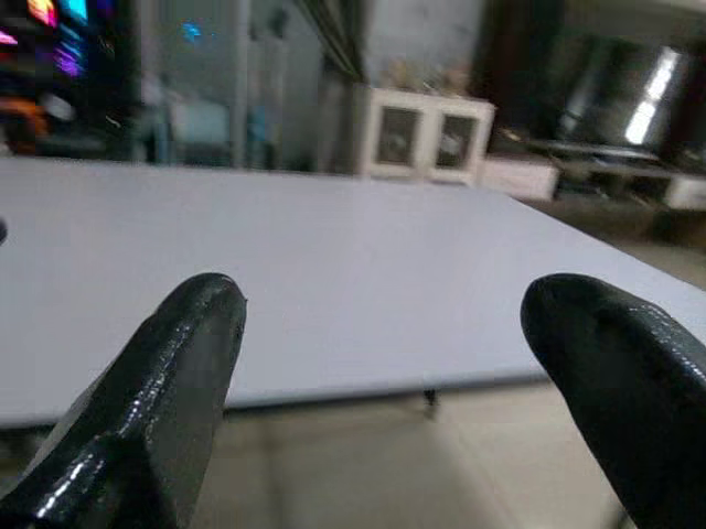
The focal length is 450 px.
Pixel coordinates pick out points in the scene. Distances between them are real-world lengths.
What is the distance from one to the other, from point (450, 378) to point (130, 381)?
1.109 feet

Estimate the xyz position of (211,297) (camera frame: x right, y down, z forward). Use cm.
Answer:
(-2.7, 0.7, 8.5)

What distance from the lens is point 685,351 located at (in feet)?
0.213

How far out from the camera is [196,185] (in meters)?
0.893

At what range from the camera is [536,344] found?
98 mm

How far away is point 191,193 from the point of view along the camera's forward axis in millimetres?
854

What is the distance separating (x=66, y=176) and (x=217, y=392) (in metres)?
0.978

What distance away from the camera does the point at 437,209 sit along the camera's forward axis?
34.94 inches

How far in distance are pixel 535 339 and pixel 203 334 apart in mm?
70

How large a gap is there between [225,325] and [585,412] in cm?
7.0

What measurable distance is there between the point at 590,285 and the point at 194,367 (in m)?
0.071

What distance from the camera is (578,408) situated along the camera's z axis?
0.085 meters

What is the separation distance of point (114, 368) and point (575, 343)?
0.078m

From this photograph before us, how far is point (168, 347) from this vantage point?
0.216ft

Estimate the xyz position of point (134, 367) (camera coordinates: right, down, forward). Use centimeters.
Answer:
(-3.1, 1.5, 6.2)

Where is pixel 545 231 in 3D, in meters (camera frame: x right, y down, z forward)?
(0.359, -0.051, 0.834)

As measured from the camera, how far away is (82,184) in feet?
2.794

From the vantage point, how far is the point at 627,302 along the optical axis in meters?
0.075
